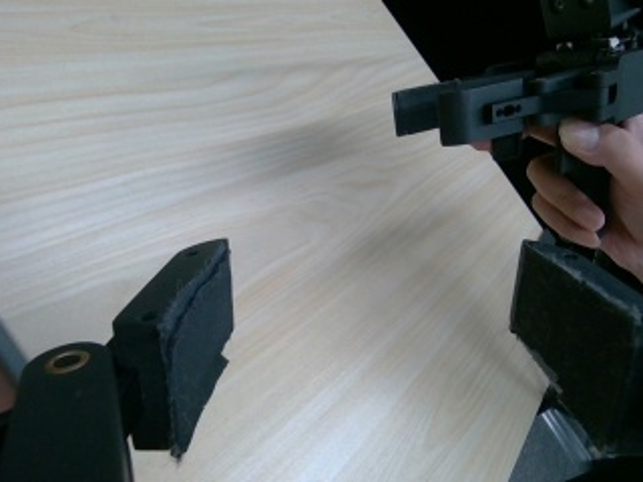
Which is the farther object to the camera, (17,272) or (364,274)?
(364,274)

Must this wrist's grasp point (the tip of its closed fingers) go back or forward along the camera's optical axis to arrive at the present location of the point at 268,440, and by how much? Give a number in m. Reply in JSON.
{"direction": "forward", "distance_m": 0.119}

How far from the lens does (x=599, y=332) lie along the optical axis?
0.221 ft

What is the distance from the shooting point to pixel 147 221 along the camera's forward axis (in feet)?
0.82

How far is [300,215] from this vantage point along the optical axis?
315 mm

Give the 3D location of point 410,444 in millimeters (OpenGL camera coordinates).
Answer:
(59, -133, -282)

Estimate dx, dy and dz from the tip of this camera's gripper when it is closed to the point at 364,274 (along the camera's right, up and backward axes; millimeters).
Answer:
(19, -17, -213)

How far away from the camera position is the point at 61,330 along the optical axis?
20.3 cm

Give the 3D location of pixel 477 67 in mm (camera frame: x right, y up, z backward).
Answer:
(239, 267, -660)

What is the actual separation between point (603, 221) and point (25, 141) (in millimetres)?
320

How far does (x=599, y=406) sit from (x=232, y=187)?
25.5 cm

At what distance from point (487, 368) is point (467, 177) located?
0.21 meters

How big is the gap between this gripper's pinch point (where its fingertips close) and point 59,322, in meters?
0.16

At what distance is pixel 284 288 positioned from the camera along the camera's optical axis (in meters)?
0.28

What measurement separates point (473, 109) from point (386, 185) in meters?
0.20

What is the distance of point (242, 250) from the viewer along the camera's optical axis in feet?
0.91

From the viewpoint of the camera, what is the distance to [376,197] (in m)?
0.37

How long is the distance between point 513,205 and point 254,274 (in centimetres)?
36.8

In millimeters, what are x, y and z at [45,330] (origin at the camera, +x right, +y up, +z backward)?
(-124, -40, -199)

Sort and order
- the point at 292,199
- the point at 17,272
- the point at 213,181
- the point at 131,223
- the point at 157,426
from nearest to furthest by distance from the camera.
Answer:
the point at 157,426 → the point at 17,272 → the point at 131,223 → the point at 213,181 → the point at 292,199

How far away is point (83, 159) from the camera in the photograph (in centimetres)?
24.4

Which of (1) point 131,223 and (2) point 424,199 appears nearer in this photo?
(1) point 131,223

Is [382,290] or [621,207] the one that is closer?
[621,207]

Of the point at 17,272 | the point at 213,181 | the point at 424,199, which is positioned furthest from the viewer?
the point at 424,199

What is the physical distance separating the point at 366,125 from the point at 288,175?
12.6 centimetres

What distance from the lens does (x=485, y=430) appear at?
32.5 cm

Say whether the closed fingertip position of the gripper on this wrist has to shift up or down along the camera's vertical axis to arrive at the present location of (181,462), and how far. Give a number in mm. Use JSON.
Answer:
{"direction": "down", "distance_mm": 97}
